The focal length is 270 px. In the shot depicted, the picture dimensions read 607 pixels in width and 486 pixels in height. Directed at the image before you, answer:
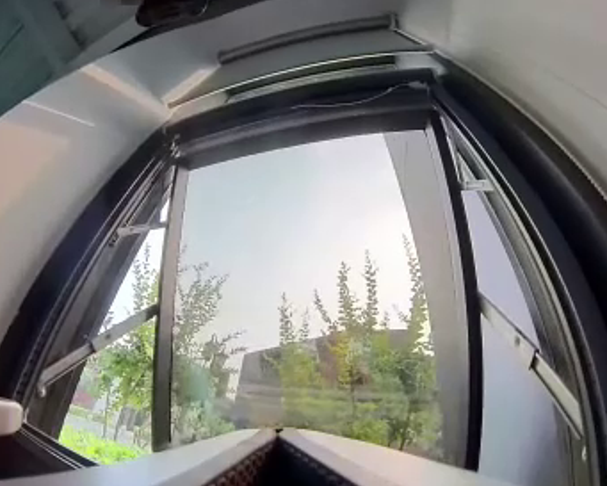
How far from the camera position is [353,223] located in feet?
1.888

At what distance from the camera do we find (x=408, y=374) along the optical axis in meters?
0.450

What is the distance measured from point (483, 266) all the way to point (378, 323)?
0.214m

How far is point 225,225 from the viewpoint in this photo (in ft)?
2.084

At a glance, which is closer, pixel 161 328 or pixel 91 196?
pixel 91 196

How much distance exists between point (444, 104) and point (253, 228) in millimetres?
465

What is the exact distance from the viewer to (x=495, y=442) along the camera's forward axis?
0.314 meters

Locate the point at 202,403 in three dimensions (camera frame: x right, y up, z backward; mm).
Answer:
(-225, -352, -505)

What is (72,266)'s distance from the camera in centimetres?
37.0

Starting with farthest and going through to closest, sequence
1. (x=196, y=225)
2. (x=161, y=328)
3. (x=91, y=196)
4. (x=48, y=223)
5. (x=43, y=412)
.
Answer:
(x=196, y=225), (x=161, y=328), (x=91, y=196), (x=48, y=223), (x=43, y=412)

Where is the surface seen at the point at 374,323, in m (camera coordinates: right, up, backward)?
(0.139, -0.150, -0.499)

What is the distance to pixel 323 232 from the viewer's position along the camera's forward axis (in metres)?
0.582

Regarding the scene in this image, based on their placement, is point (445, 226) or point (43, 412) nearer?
point (43, 412)

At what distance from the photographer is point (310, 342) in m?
0.507

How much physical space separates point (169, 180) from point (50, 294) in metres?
0.440

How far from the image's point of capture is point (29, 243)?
1.055ft

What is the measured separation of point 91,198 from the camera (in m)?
0.463

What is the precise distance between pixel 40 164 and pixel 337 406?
70.9cm

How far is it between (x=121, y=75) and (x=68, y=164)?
29.8 centimetres

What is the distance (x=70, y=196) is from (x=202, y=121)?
0.380m

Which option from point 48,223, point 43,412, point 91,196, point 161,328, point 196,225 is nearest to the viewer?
point 43,412

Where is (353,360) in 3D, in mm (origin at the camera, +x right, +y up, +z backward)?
(99, -221, -482)

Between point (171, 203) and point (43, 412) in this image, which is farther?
point (171, 203)
